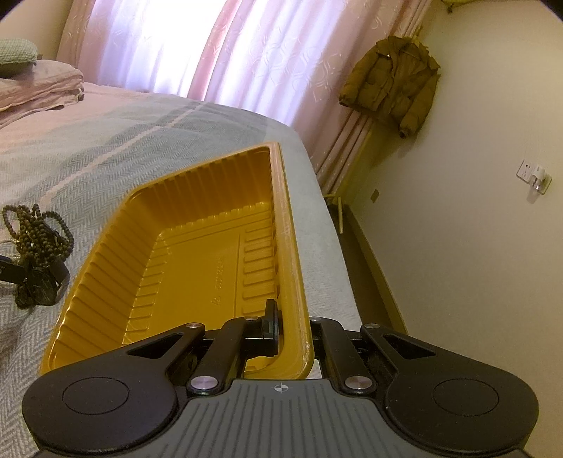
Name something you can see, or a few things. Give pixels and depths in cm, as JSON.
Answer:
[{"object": "brown jacket", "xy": [394, 88], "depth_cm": 135.9}, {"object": "gold plastic tray", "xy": [197, 268], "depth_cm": 23.2}]

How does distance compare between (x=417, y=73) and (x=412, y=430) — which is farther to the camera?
(x=417, y=73)

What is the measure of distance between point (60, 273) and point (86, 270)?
8.8cm

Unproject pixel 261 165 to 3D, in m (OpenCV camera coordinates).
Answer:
(-0.022, -0.082, 0.261)

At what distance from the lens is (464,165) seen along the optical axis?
104.7cm

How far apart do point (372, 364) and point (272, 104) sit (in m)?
1.846

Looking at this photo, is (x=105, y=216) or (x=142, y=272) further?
(x=105, y=216)

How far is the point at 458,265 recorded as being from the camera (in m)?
1.003

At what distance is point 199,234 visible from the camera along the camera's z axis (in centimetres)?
27.0

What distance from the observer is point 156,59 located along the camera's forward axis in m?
1.344

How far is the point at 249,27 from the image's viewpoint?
4.127ft

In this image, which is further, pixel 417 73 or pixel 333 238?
pixel 417 73

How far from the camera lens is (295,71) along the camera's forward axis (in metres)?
1.488

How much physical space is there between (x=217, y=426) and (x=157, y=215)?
28.4 centimetres

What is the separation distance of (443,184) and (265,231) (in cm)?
132.4

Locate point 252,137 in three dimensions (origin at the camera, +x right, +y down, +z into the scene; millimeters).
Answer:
(-103, -374, 861)

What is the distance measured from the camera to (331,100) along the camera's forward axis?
159.4cm

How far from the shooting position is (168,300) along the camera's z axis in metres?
0.211
